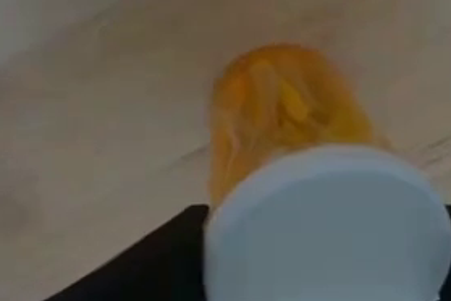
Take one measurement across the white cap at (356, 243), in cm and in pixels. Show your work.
Physical size ~ 4.5 cm
Endpoints: (205, 284), (449, 218)
Size in the image = sqrt((449 - 205)**2 + (284 - 218)**2) = 253 px
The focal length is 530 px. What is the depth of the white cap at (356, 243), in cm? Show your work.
Distance = focal length * physical size / size in the image = 530 * 4.5 / 253 = 9.4 cm
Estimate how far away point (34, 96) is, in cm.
13.9
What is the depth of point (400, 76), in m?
0.151
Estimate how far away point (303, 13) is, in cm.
13.8
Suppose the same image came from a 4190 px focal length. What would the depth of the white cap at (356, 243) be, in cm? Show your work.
Distance = focal length * physical size / size in the image = 4190 * 4.5 / 253 = 74.5 cm
